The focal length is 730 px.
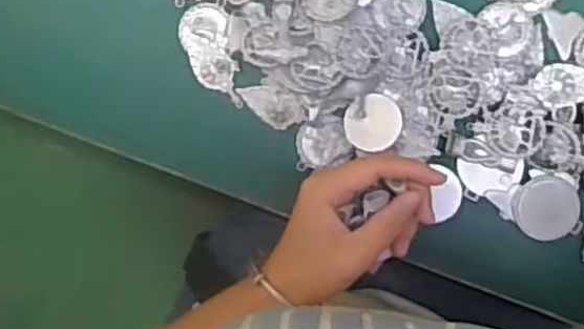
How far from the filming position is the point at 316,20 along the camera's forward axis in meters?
0.470

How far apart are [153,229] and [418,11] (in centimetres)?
91.9

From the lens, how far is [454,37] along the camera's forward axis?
465 millimetres

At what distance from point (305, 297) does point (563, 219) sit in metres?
0.173

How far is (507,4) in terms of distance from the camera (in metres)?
0.471

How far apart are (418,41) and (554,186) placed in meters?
0.124

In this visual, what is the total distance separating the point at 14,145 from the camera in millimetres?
1229

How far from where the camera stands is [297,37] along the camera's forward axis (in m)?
0.469

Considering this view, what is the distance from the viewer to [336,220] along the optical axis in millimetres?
428

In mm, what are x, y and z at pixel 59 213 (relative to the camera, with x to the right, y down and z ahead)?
(-412, 88, 1276)

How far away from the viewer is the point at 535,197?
1.550 feet

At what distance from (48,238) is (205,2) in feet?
2.980

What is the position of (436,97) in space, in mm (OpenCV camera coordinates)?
(91, -43, 464)

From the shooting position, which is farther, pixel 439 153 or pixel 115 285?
pixel 115 285

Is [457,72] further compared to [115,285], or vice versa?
[115,285]

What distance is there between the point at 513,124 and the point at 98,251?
0.986 m

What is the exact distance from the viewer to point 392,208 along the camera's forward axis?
43.5cm

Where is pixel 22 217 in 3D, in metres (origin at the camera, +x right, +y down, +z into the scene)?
(-0.471, 0.092, 1.256)

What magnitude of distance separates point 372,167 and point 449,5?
127 mm

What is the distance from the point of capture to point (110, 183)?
128.3 centimetres
